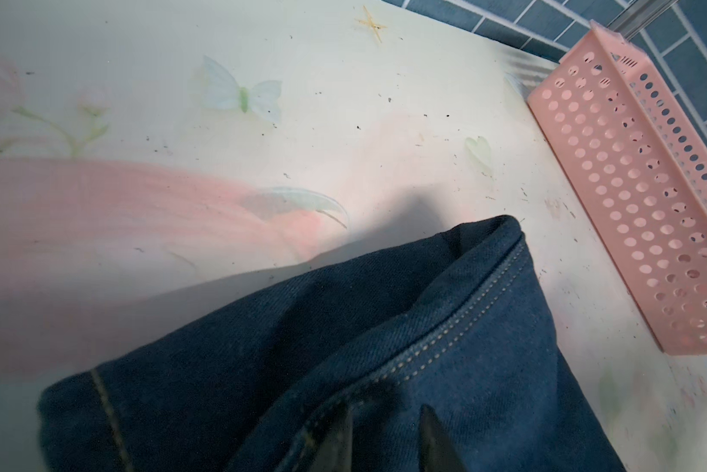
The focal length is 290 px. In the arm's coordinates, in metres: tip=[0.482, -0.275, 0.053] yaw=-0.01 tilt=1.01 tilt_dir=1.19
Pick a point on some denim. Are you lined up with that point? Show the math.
Denim: pixel (406, 327)
Where the gripper would land if lowered straight down: (380, 417)
Offset right in the picture ~ 0.007 m
Offset up in the picture ~ 0.027 m
Picture right, in the arm's axes = (cos(yaw), sin(yaw)) = (cos(-0.01), sin(-0.01)) = (1.000, -0.010)
Picture up, in the arm's axes = (-sin(yaw), cos(yaw)) = (0.010, 1.000)
Move = offset right * picture right + offset up * picture up = 0.007 * (1.000, -0.010) + 0.027 * (0.010, 1.000) = (0.007, 0.027) m
New position = tip + move = (0.482, -0.275) + (0.007, 0.027) = (0.489, -0.248) m
Length of the move = sqrt(0.007**2 + 0.027**2) = 0.028 m
Lined up (within 0.02 m)? 0.028 >= 0.02, so no
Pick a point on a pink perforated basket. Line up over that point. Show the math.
Pink perforated basket: pixel (695, 261)
Where the gripper would land if lowered straight down: (380, 417)
Offset right in the picture ~ 0.328 m
Offset up in the picture ~ 0.113 m
Picture right, in the arm's axes = (cos(yaw), sin(yaw)) = (cos(-0.01), sin(-0.01)) = (1.000, -0.010)
Picture up, in the arm's axes = (-sin(yaw), cos(yaw)) = (0.010, 1.000)
Move = offset right * picture right + offset up * picture up = 0.328 * (1.000, -0.010) + 0.113 * (0.010, 1.000) = (0.329, 0.110) m
New position = tip + move = (0.482, -0.275) + (0.329, 0.110) = (0.811, -0.165) m
Length of the move = sqrt(0.329**2 + 0.110**2) = 0.347 m
Lined up before the move (within 0.02 m)? 0.347 >= 0.02, so no
